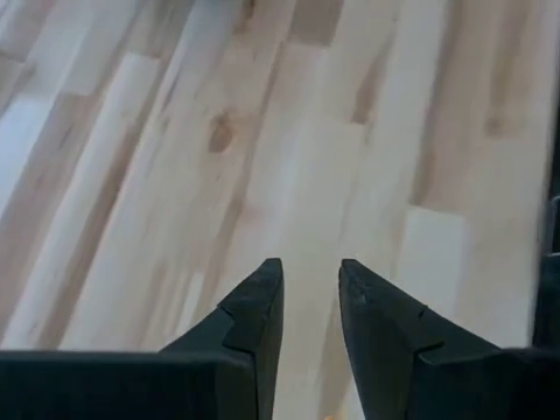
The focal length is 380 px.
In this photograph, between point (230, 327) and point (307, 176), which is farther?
point (307, 176)

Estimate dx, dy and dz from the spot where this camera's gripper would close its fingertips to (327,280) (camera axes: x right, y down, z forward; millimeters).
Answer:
(24, 31, 163)

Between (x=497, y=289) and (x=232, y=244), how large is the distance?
19.2 cm

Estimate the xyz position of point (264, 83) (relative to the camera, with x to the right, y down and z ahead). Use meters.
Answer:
(-0.013, -0.106, 0.317)

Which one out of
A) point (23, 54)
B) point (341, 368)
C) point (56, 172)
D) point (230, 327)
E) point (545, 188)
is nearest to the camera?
point (230, 327)

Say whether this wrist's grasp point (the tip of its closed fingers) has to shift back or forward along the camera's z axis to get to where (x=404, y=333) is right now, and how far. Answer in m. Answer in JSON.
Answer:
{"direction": "back", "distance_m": 0.044}

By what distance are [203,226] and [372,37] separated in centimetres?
21.4

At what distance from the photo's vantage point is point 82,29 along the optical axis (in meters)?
0.343

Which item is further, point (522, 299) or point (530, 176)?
point (530, 176)

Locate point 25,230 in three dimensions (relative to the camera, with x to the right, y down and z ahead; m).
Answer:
(-0.201, 0.016, 0.295)

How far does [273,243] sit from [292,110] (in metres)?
0.111

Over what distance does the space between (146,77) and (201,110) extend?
0.060 metres

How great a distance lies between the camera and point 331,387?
0.253 meters

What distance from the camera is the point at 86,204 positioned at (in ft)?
0.977

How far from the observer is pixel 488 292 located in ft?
0.865

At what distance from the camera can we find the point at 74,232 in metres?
0.292

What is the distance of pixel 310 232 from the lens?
0.282 m

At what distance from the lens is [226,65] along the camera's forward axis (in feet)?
1.063

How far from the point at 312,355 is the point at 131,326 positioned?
131 millimetres

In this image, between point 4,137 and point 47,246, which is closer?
point 47,246

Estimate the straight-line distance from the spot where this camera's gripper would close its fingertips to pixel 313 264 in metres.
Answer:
0.168

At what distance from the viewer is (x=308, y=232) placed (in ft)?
0.925

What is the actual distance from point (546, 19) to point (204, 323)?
39.2 cm

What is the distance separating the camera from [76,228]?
293 mm

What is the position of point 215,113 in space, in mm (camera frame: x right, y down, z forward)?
(-53, -79, 313)

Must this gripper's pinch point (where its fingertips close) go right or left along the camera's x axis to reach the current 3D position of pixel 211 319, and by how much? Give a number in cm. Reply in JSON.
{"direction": "left", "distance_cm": 2.3}

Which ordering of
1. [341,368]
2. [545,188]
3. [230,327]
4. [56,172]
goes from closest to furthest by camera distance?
[230,327] < [341,368] < [545,188] < [56,172]
